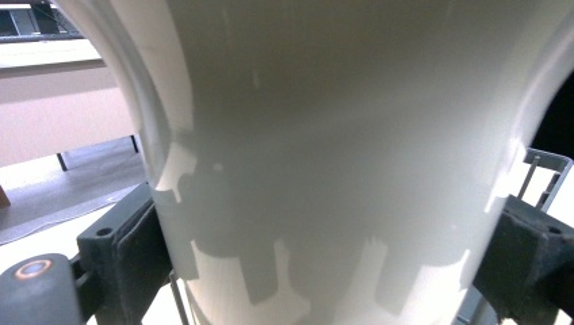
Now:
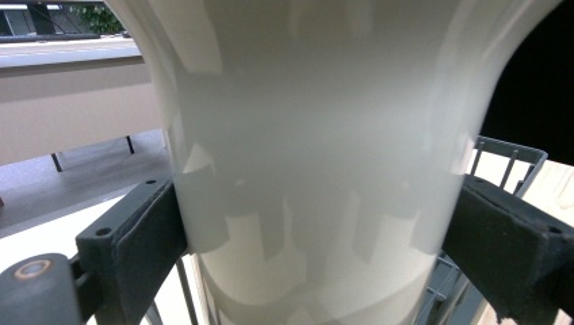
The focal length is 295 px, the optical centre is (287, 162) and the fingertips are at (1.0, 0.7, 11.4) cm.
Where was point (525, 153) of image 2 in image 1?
[549, 160]
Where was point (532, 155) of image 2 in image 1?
[555, 161]
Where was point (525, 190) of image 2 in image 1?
[551, 202]
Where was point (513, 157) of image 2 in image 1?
[534, 164]
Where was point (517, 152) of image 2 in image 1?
[539, 158]
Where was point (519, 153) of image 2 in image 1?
[541, 160]
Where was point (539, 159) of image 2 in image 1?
[564, 166]
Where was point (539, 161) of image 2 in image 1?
[564, 169]
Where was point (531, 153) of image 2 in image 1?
[555, 160]
